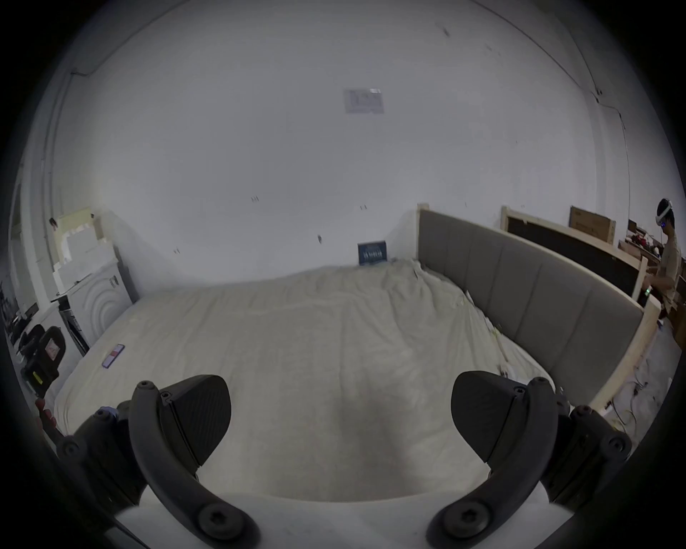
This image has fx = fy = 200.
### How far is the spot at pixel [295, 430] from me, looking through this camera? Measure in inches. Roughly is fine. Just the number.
14

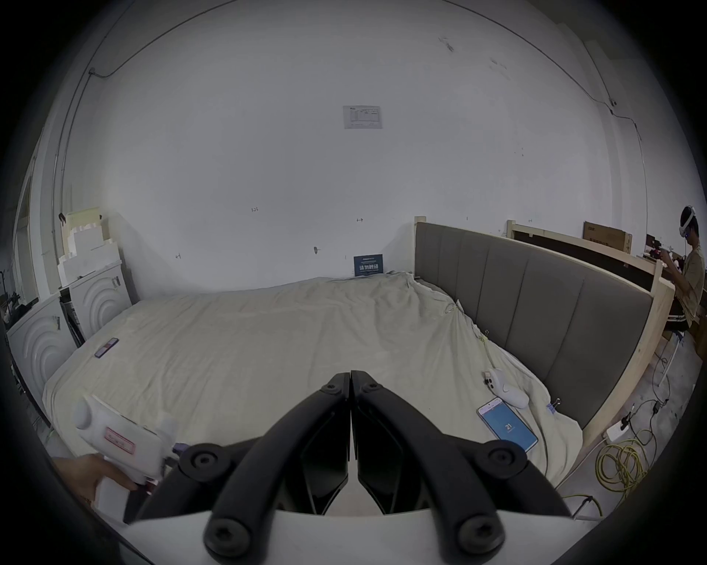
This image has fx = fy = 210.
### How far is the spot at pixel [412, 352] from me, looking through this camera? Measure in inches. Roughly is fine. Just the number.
22

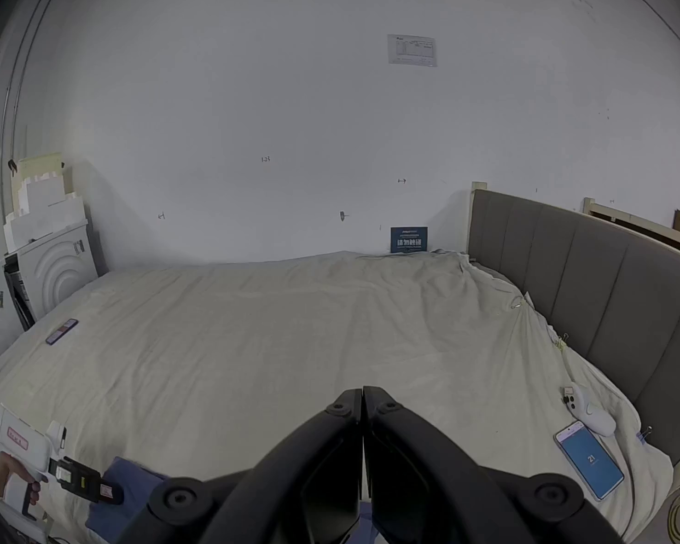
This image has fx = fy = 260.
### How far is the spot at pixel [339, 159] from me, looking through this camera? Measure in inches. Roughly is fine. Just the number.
43

